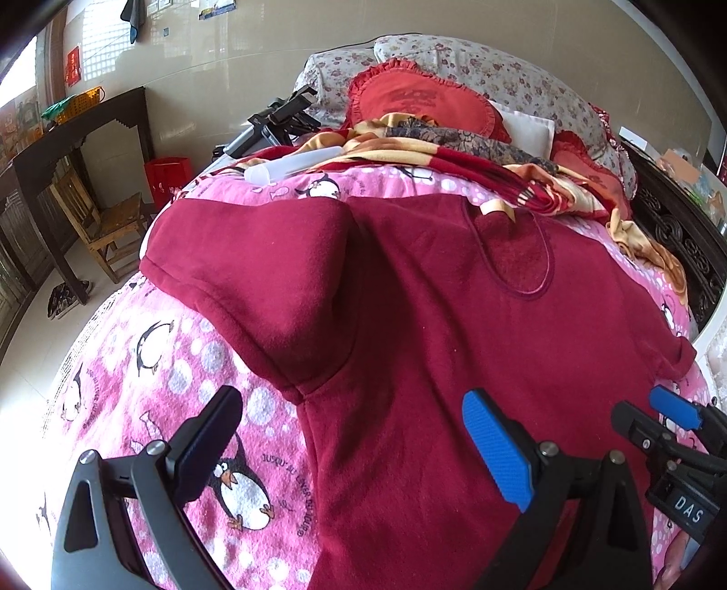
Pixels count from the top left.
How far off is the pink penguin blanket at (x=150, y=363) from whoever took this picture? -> 0.163 m
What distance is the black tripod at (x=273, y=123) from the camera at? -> 0.428 m
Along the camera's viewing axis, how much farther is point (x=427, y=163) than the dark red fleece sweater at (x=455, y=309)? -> 0.074 m
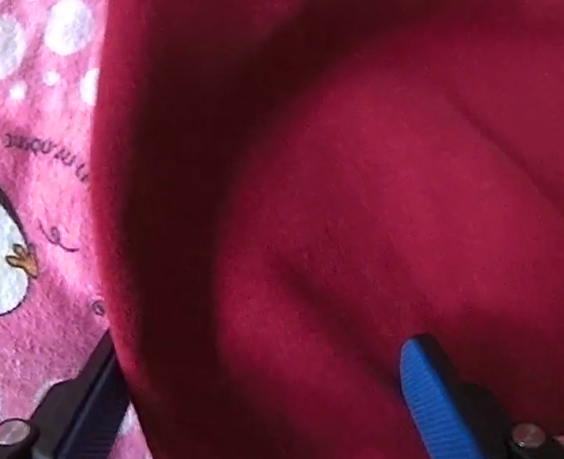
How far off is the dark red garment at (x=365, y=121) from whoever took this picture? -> 0.144 m
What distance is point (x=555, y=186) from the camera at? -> 0.168 m
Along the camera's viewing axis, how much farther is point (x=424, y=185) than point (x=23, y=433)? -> 0.073 m
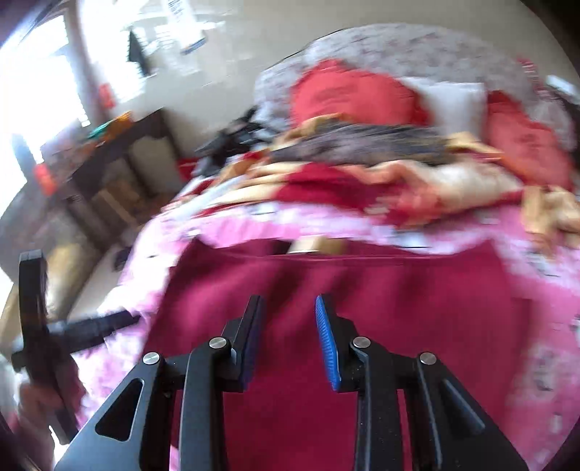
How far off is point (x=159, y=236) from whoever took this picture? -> 0.350 m
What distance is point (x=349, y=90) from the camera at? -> 0.463 m
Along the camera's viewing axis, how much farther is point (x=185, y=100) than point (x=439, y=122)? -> 0.733 m
